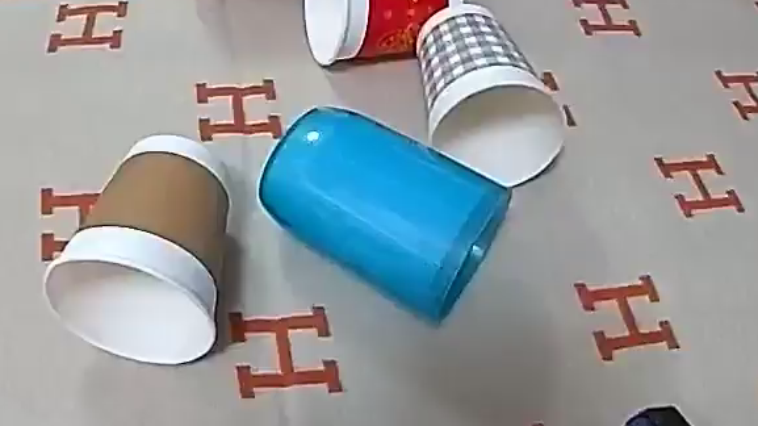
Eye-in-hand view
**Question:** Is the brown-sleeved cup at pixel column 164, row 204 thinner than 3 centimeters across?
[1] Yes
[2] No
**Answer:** 2

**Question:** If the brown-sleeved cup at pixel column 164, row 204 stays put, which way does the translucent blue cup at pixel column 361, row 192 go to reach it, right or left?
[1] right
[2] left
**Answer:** 2

